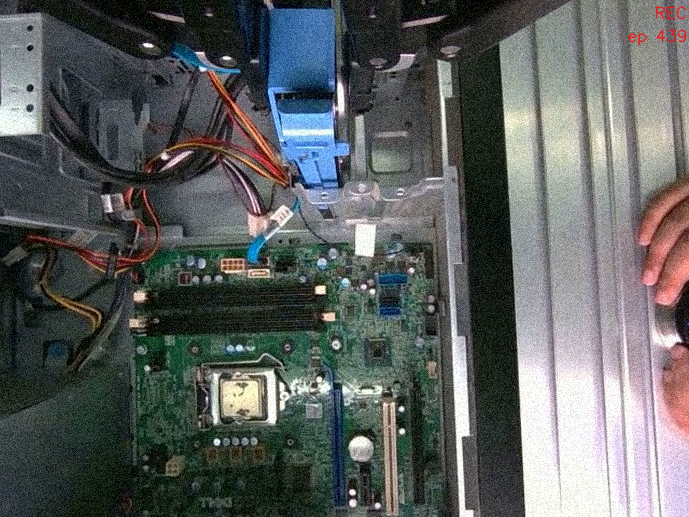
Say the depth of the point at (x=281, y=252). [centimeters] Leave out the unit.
34.9
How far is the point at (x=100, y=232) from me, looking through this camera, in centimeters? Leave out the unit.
30.0
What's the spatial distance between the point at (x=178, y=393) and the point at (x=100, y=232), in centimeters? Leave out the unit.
14.3
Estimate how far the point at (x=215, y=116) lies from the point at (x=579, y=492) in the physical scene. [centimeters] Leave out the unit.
41.6
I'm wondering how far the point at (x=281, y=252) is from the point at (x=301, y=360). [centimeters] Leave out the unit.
8.9
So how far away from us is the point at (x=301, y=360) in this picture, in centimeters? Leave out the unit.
34.5
